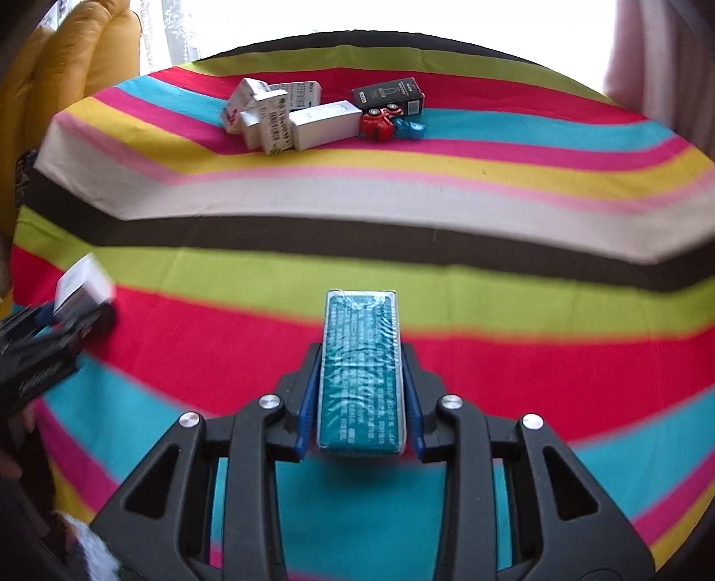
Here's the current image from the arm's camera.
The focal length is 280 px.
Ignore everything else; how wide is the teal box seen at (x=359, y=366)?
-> 1.2 inches
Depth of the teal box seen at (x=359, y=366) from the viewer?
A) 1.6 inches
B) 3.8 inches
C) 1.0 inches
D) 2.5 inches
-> B
